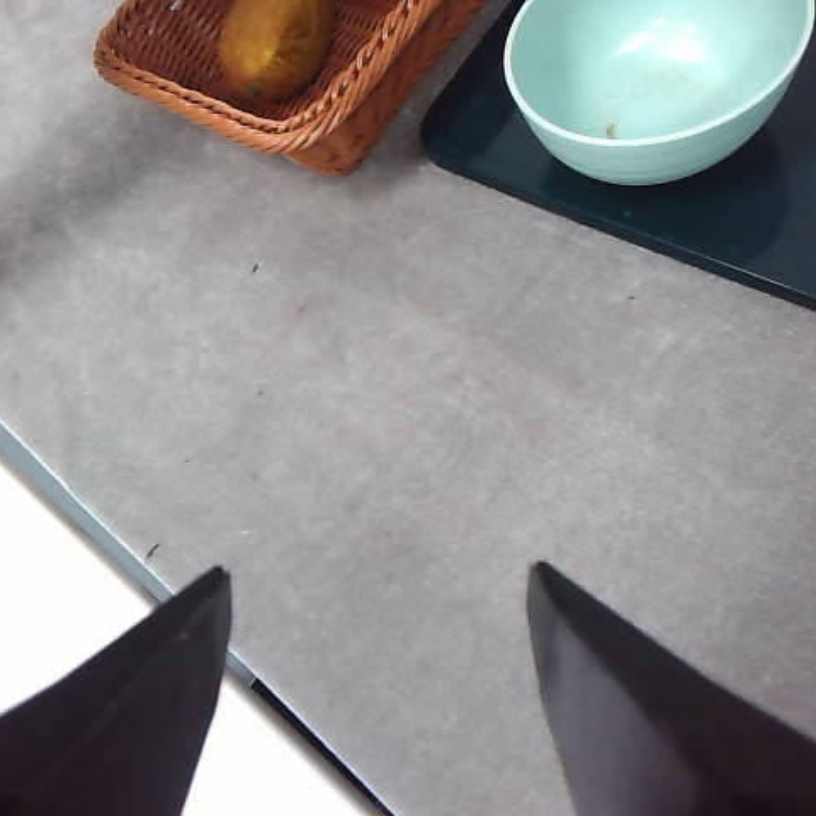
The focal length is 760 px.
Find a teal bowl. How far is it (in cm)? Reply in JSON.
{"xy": [643, 92], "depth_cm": 36.9}
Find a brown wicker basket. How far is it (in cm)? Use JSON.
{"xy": [155, 51], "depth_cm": 46.8}
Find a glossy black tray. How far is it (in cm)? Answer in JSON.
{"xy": [798, 216], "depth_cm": 32.0}
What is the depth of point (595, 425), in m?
0.317
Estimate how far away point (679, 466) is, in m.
0.299
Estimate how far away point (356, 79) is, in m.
0.363
